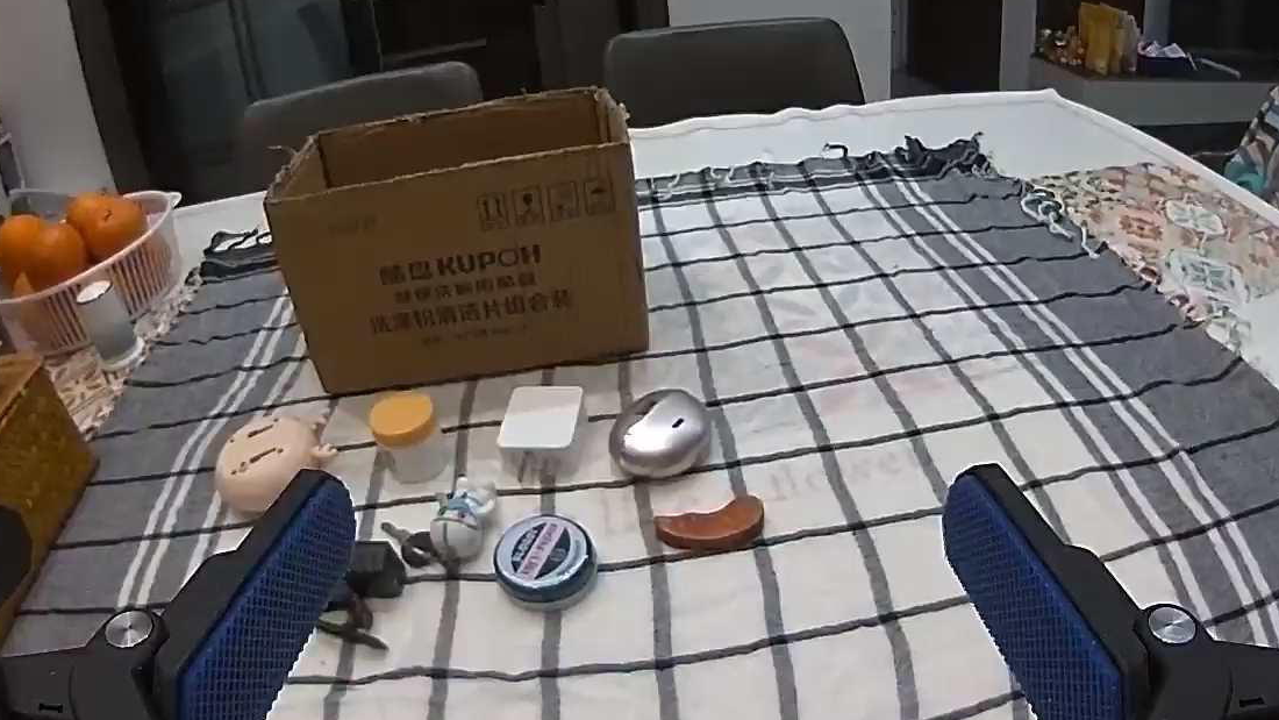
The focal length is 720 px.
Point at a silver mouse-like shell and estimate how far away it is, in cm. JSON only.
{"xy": [659, 432], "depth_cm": 37.7}
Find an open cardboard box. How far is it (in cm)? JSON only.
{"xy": [467, 251], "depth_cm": 42.2}
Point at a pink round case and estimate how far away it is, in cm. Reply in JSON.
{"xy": [266, 463], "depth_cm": 35.8}
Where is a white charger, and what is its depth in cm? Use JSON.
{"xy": [540, 428], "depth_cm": 39.5}
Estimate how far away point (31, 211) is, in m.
1.420
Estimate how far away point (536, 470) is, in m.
0.393
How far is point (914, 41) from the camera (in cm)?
365.9
